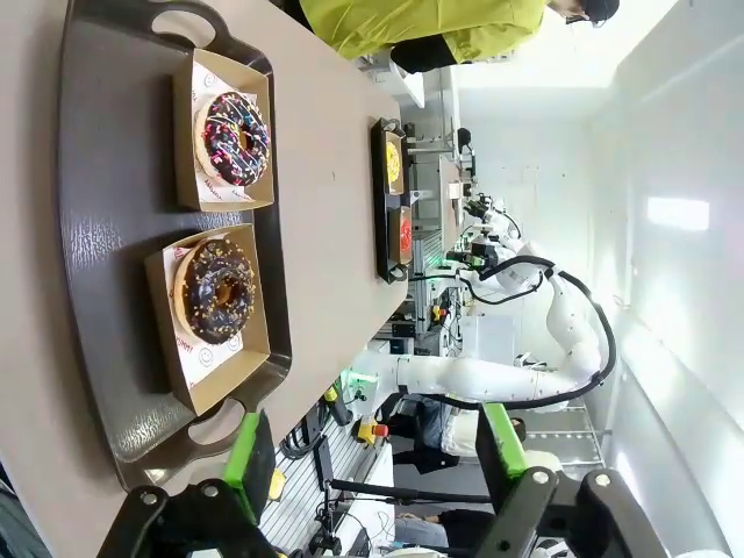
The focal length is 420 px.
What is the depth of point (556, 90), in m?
3.707
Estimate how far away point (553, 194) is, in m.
4.384
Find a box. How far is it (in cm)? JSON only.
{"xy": [207, 74], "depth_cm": 34.3}
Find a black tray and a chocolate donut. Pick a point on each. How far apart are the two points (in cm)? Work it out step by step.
Black tray: at (120, 212), depth ≈ 28.2 cm
Chocolate donut: at (213, 290), depth ≈ 34.7 cm
Gap in the image plane ≈ 8.3 cm
Depth gap = 34.7 − 28.2 = 6.5 cm
Distance = √(gap in the image plane² + depth gap²) = √(8.3² + 6.5²) = 10.5 cm
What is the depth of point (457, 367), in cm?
113.1
